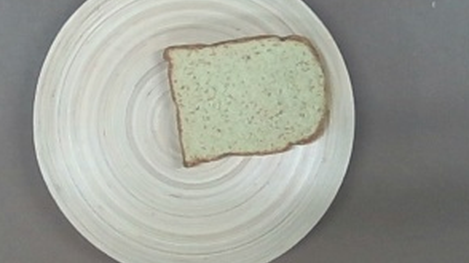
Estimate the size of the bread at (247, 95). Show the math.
Real size ≈ 14.1 cm
Opposite edges: (176, 107), (325, 84)
Apparent size = √((325 − 176)² + (107 − 84)²) = 151 px
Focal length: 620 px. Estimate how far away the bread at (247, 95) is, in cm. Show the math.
Depth = focal length × real size / apparent size = 620 × 14.1 / 151 = 57.9 cm
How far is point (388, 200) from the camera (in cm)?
62.5
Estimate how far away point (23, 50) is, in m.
0.618
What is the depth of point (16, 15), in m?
0.614
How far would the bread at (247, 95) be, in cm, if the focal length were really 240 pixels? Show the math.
Depth = focal length × real size / apparent size = 240 × 14.1 / 151 = 22.4 cm
